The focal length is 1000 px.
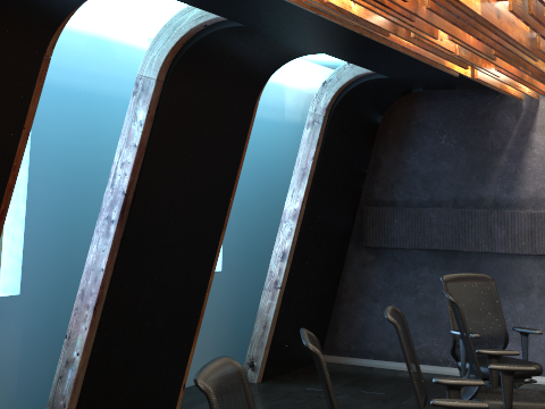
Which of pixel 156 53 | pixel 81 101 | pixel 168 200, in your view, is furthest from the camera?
pixel 81 101

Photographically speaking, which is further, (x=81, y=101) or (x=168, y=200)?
(x=81, y=101)

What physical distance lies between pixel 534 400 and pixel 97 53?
441cm

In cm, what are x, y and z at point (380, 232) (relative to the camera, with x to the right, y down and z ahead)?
(123, 30, 1178)

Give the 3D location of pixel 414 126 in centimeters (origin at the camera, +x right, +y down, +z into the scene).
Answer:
(164, -88, 1162)

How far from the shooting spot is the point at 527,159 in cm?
1109

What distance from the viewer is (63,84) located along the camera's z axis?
8224mm

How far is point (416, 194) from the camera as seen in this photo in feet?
38.1

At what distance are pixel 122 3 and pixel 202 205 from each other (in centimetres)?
202

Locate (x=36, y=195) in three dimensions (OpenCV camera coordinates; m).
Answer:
(-1.86, -0.06, 8.01)

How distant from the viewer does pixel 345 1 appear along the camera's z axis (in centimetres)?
580

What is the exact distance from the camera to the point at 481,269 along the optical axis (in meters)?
11.3

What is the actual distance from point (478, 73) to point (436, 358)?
3.74 m

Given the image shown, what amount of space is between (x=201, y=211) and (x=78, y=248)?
1.07m

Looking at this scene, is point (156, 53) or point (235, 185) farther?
point (235, 185)

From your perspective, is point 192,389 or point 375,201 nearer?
point 192,389

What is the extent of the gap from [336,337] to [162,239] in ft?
14.6

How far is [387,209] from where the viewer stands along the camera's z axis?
11747 mm

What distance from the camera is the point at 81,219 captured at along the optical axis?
8.56 meters

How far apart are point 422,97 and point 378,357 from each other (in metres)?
2.93

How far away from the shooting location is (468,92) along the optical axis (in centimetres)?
1135

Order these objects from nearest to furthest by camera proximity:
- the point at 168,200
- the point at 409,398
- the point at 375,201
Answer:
the point at 168,200 → the point at 409,398 → the point at 375,201

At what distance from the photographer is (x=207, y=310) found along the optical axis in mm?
10639
